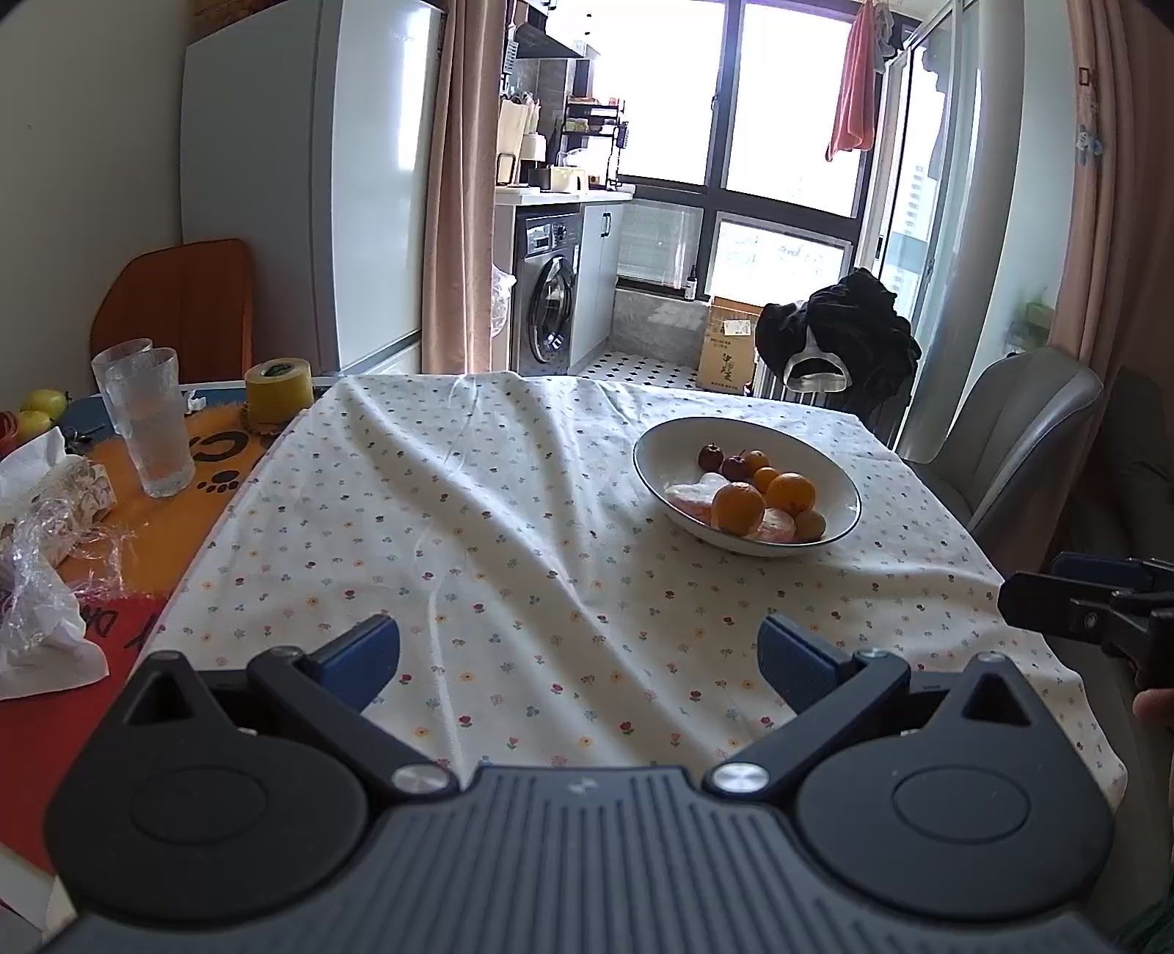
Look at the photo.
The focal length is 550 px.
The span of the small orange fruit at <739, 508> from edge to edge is 3.7 centimeters.
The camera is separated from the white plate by 49.7 centimeters.
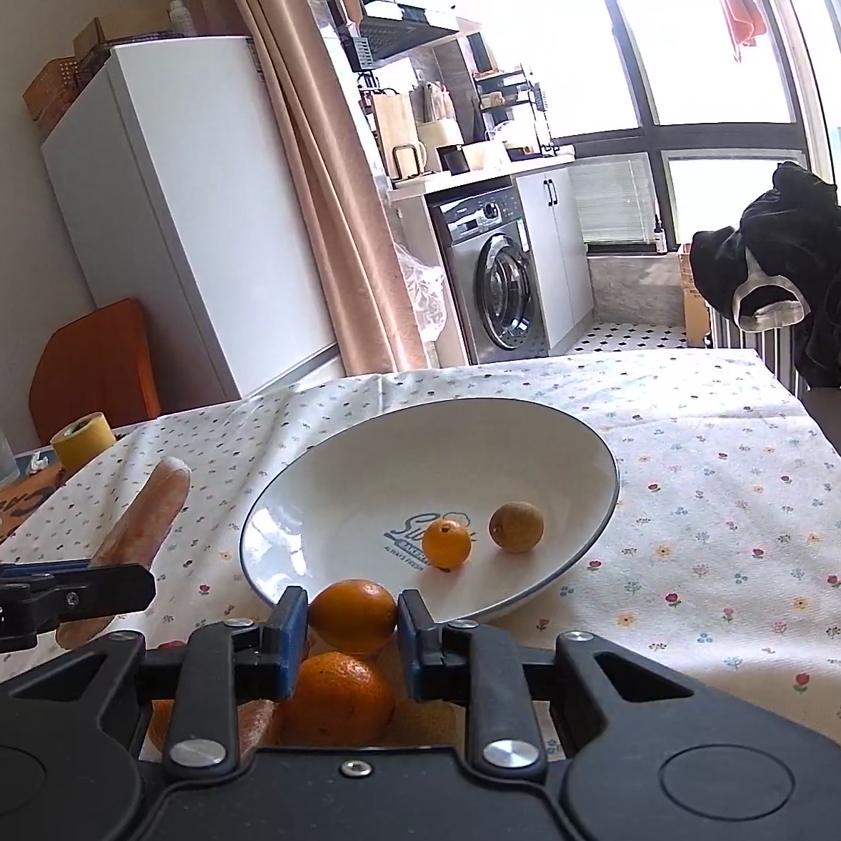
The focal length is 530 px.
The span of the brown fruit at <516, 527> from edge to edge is 2.8 centimeters.
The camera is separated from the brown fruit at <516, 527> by 25.3 centimeters.
